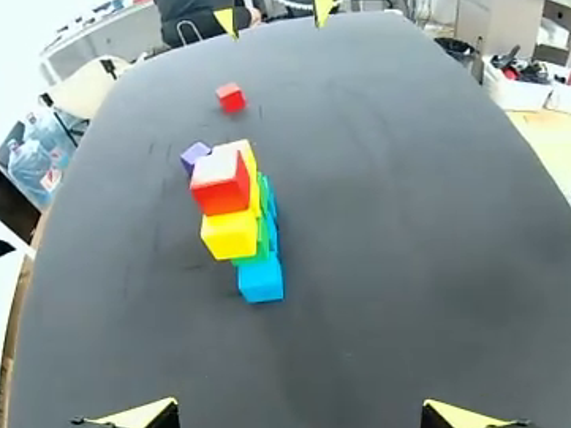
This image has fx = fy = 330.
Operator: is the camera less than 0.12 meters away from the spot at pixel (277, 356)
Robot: Nope
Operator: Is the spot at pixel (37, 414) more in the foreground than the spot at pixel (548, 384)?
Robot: Nope
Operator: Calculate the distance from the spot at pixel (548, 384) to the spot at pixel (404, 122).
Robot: 0.332 meters
